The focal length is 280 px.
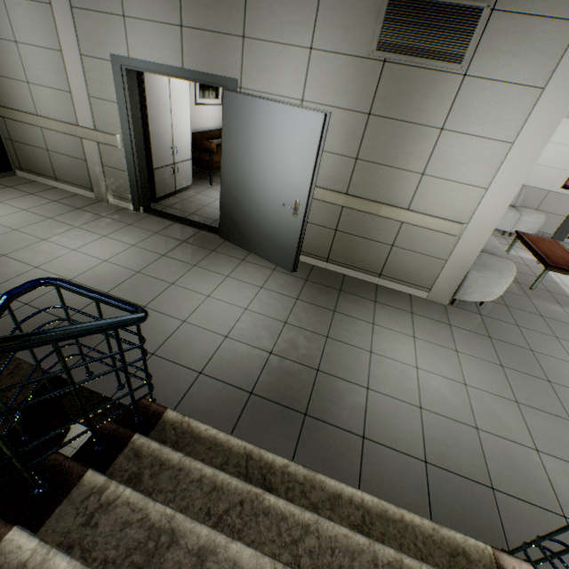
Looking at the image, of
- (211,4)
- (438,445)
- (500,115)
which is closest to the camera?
(438,445)

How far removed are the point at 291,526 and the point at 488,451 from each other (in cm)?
192

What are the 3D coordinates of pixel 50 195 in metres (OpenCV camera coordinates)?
(-4.13, -1.57, 5.01)

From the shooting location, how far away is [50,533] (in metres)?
1.22

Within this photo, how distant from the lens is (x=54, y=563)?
1.04m

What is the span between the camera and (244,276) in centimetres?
392

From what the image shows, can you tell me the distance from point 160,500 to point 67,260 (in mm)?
3285

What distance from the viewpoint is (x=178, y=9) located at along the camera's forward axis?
3336 millimetres

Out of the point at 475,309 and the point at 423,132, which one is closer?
the point at 423,132

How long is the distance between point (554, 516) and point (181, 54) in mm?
5816

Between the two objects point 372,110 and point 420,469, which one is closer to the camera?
point 420,469

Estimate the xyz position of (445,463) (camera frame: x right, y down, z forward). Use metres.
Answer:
(1.29, 1.43, 2.27)

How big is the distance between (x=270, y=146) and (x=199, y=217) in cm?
229

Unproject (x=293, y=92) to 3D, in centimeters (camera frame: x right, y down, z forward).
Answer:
(11, -230, 341)

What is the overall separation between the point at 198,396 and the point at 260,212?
2.56m

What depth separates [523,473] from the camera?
2305 millimetres

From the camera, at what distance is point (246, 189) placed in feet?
13.0

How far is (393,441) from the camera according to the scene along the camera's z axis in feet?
7.71

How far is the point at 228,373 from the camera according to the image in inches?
103

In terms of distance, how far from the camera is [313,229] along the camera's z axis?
13.9 feet

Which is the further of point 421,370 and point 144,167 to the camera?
point 144,167

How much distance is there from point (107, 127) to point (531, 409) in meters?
6.57

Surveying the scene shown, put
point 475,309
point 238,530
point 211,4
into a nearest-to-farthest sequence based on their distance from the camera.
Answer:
point 238,530 → point 211,4 → point 475,309
